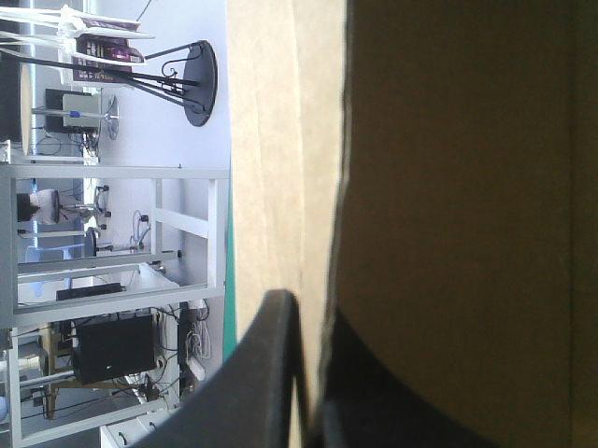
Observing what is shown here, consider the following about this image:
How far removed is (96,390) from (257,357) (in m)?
3.406

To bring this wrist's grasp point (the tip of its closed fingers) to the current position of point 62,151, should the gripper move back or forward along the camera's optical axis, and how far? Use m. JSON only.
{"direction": "forward", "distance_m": 4.157}

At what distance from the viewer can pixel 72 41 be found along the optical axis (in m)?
2.333

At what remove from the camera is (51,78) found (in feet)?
12.966

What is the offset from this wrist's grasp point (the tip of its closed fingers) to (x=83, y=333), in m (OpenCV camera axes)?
(-1.186, 0.714, 2.494)

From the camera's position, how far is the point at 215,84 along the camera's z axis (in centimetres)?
245.7

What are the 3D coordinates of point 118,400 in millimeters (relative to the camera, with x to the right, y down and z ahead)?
(-1157, 1312, 3055)

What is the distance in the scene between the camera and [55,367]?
281.4 centimetres

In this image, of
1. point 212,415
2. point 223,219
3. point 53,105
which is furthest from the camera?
point 53,105

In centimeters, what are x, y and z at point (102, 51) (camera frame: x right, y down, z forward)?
(-99.2, -77.0, 240.0)

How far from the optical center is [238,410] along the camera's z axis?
68 mm

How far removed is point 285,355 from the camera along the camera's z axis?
3.39 inches

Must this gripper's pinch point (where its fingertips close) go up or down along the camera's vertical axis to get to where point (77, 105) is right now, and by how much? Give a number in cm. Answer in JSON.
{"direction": "up", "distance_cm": 88.1}

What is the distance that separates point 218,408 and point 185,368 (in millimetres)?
3054

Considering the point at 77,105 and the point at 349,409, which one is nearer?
the point at 349,409

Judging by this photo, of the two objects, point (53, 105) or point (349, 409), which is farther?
point (53, 105)

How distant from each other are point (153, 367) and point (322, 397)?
122.85 inches

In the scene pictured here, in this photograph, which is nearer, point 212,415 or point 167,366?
point 212,415

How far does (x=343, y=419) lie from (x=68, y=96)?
459.3cm

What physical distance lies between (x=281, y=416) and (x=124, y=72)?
2.712m

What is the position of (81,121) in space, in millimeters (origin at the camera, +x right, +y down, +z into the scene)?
(-1921, -716, 4197)

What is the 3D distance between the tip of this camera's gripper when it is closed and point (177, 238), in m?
3.015

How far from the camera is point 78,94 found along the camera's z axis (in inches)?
163.13

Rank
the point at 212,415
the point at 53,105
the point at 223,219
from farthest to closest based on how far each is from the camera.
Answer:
the point at 53,105, the point at 223,219, the point at 212,415

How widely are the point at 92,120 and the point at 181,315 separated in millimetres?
2358

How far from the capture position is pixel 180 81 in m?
2.635

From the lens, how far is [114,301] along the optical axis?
187.8cm
